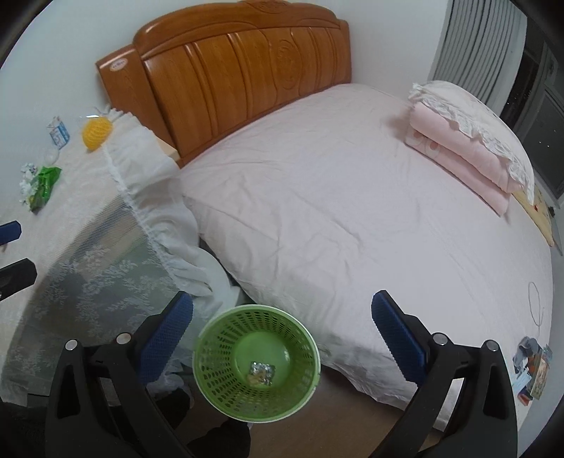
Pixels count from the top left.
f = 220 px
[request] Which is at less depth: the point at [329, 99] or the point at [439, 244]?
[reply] the point at [439, 244]
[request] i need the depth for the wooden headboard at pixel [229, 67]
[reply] about 61.4 cm
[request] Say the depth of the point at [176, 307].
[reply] about 9.1 cm
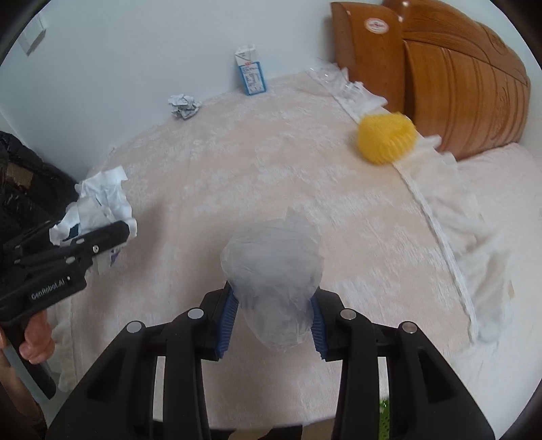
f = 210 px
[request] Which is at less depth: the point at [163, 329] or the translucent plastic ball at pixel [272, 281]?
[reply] the point at [163, 329]
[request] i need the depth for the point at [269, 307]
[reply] about 9.6 cm
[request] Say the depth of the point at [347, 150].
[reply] about 25.6 cm
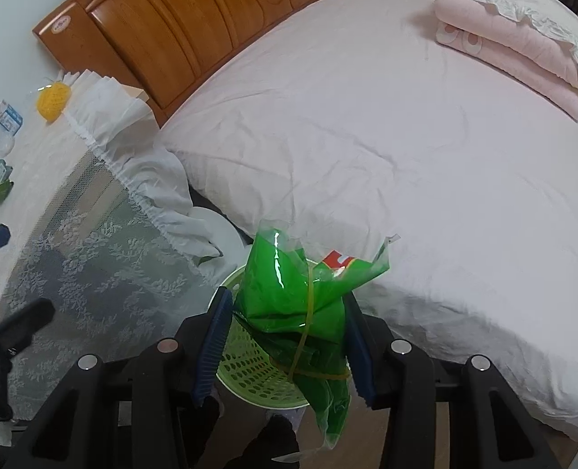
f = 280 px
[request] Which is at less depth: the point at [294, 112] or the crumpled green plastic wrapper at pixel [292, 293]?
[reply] the crumpled green plastic wrapper at pixel [292, 293]
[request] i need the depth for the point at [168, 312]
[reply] about 52.1 cm
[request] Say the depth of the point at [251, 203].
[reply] about 58.5 cm
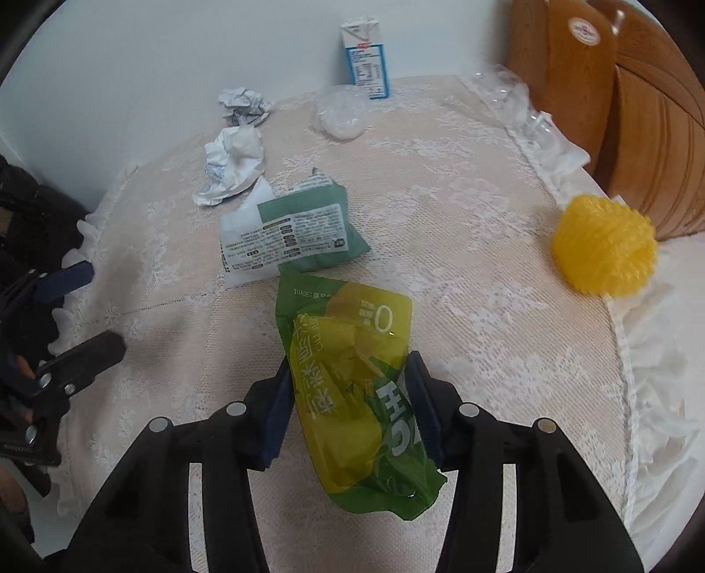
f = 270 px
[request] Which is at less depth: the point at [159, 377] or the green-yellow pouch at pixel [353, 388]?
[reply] the green-yellow pouch at pixel [353, 388]
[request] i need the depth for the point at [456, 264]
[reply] about 16.5 cm
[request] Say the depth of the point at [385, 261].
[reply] about 17.6 cm
